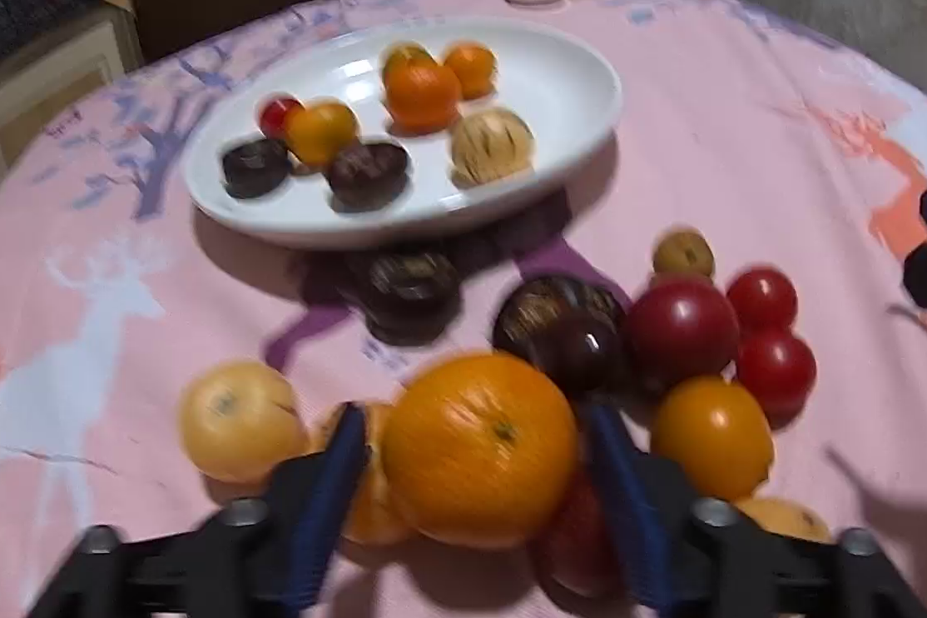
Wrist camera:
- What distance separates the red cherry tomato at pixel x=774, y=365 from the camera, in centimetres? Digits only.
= 14.7
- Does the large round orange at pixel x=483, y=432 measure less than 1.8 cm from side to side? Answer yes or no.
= No
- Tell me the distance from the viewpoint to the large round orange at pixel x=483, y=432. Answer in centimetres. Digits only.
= 10.2
